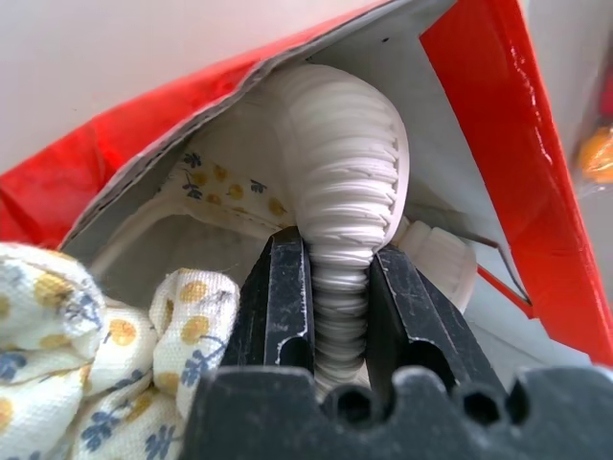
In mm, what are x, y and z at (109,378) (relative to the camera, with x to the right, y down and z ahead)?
(-31, 24, 61)

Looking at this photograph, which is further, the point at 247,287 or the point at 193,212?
the point at 193,212

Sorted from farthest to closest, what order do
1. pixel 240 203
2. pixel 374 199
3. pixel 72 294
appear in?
pixel 240 203 → pixel 374 199 → pixel 72 294

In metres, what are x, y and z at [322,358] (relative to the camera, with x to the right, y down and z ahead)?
(0.005, 0.028, 0.082)

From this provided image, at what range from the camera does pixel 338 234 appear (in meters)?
0.077

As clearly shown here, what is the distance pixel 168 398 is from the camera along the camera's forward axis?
63 mm

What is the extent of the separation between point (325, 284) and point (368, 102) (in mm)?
39

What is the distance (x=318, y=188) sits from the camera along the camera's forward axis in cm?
7.9

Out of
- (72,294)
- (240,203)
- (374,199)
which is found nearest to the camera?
(72,294)

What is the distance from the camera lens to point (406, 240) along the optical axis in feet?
0.430

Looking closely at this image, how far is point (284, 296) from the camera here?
67mm

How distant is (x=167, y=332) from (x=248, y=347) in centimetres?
1.4

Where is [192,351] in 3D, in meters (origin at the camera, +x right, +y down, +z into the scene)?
(-0.017, 0.019, 0.060)

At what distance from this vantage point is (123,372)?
0.062 m

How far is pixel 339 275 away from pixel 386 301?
0.013 m

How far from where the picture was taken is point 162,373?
0.061 m

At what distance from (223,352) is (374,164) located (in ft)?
0.150

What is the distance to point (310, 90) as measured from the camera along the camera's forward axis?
0.080 meters

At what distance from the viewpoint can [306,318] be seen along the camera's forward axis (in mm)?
63

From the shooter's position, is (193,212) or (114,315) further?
(193,212)

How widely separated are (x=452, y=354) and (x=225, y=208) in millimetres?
84
